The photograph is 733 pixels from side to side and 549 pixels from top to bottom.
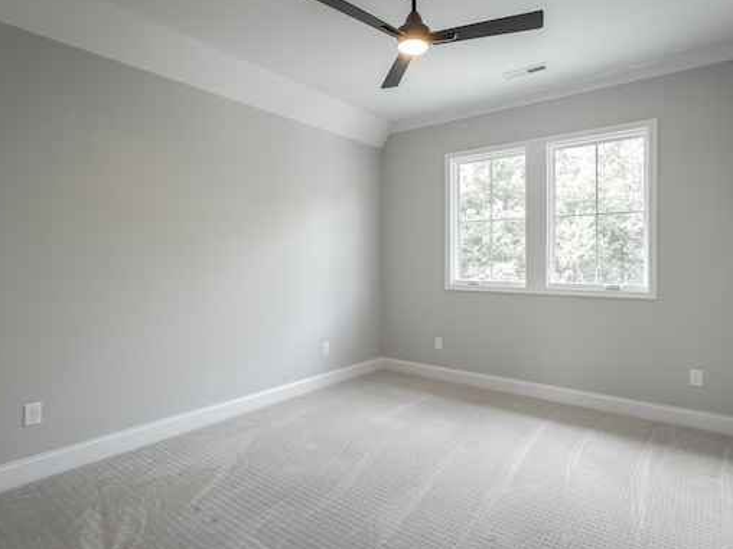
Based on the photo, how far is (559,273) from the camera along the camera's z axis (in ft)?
13.4

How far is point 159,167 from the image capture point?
3.25 m

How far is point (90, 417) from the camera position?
114 inches

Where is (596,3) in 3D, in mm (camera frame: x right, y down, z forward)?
(1359, -1599, 2670)

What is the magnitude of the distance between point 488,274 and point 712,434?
2151 mm

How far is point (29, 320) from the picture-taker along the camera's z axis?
2645 millimetres

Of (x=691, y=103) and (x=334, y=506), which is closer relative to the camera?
(x=334, y=506)

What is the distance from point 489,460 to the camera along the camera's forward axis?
9.40 feet

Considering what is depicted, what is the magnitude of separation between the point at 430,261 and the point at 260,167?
78.7 inches

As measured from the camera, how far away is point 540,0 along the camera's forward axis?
265 centimetres

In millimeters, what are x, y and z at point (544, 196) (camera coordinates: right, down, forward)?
(1603, -700, 4069)

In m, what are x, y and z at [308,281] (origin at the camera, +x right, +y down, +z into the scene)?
(-0.56, 0.07, 4.39)

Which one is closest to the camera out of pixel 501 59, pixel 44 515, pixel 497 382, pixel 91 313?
pixel 44 515

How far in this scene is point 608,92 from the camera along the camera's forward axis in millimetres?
3714

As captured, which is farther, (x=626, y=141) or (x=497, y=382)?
(x=497, y=382)

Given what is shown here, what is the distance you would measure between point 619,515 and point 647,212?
2327mm

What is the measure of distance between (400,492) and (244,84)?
3169 millimetres

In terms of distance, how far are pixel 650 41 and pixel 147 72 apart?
3.46 metres

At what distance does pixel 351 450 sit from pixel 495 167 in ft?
9.73

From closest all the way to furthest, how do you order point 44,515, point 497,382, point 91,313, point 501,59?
point 44,515 → point 91,313 → point 501,59 → point 497,382

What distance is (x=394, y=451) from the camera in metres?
3.01

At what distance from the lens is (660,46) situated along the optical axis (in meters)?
3.21
